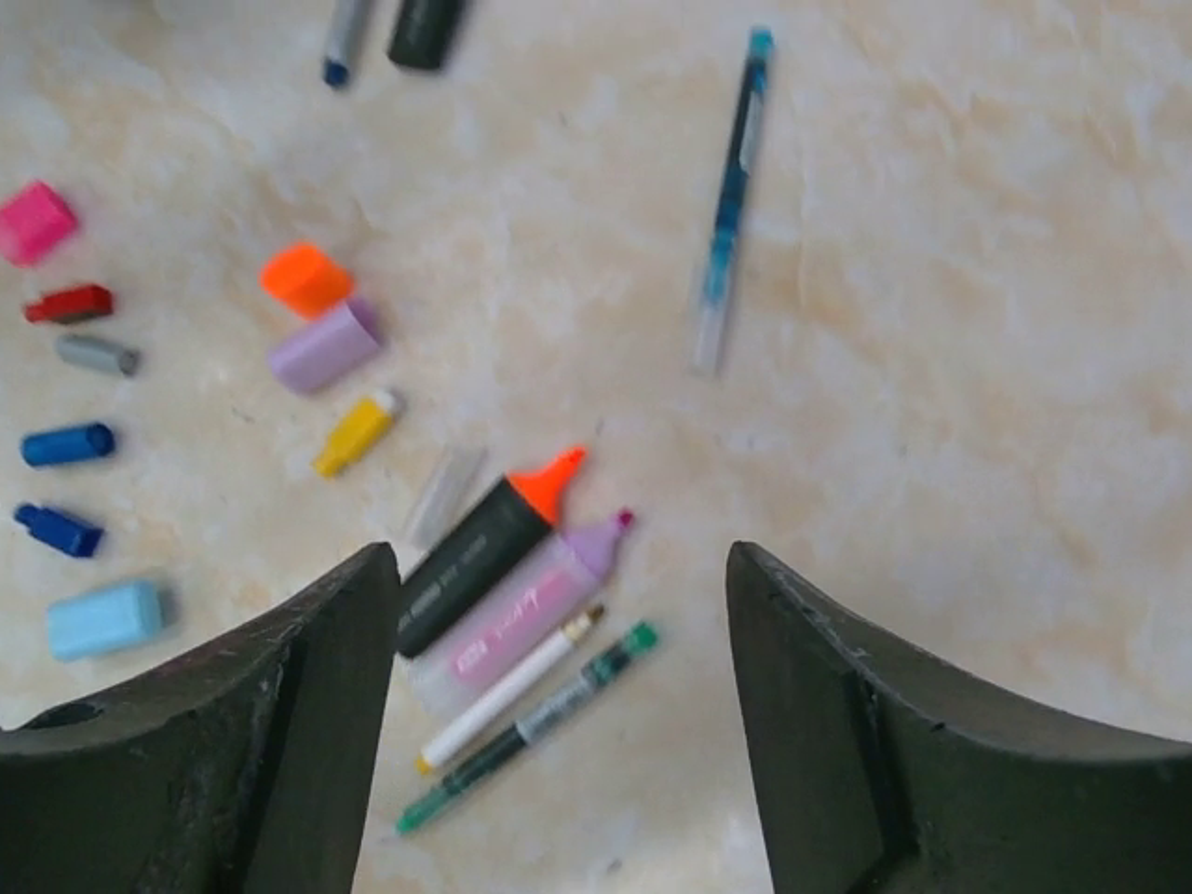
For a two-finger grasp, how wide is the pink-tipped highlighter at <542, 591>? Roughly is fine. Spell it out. Twenty-five millimetres
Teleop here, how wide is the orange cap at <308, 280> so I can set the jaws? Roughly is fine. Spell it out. Twenty-eight millimetres
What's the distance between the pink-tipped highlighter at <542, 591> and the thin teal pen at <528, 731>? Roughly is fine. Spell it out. Fifty-one millimetres
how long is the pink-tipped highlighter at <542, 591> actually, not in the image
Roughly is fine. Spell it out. One hundred two millimetres
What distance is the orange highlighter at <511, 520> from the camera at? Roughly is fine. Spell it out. Two hundred ninety millimetres
